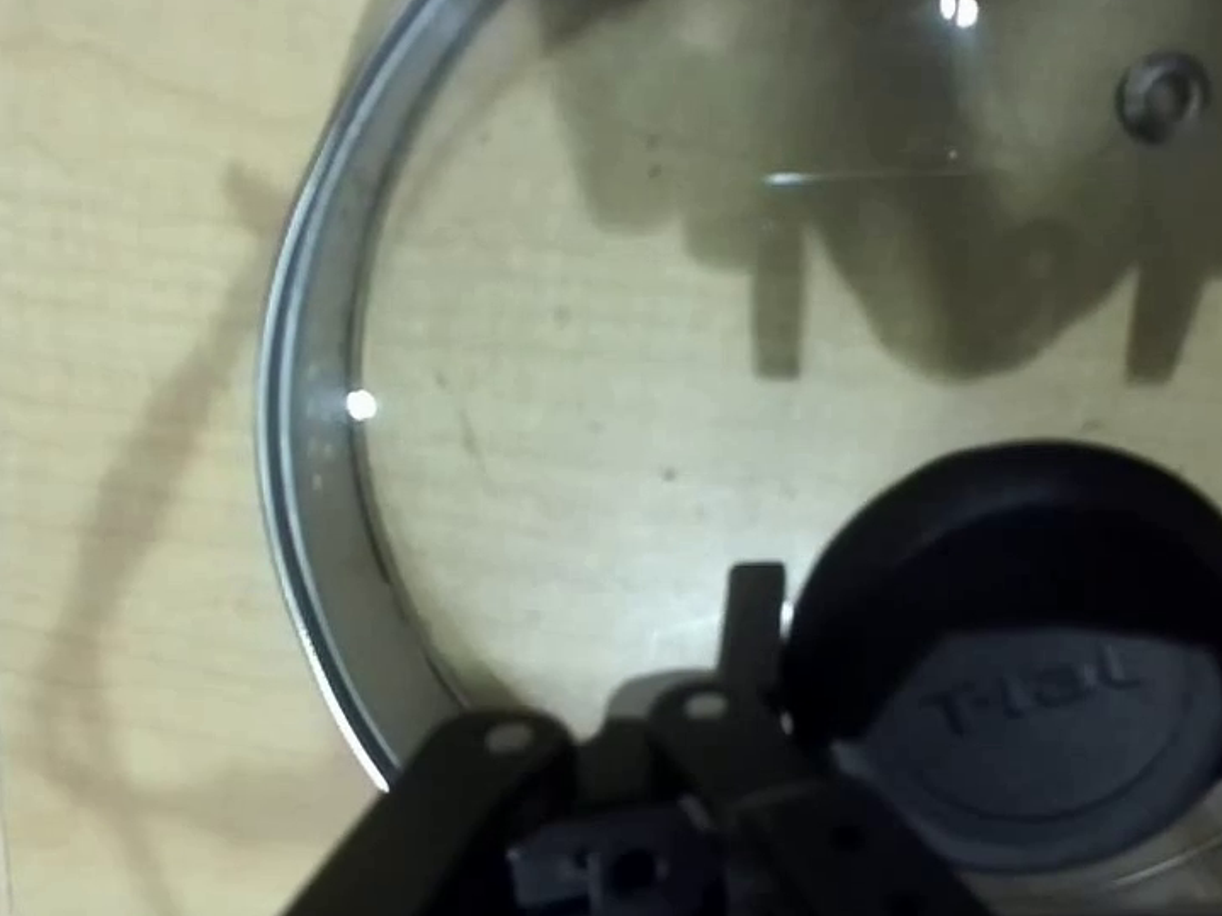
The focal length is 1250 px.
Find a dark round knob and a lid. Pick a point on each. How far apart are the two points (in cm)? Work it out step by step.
Dark round knob: at (1047, 736), depth: about 13.2 cm
Lid: at (928, 396), depth: about 20.6 cm
Difference in the image plane: about 4.3 cm
Depth difference = 20.6 - 13.2 = 7.4 cm
Distance = sqrt(difference in the image plane^2 + depth difference^2) = sqrt(4.3^2 + 7.4^2) = 8.6 cm
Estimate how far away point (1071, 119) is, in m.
0.189
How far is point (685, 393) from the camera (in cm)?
20.6
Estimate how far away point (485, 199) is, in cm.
19.4
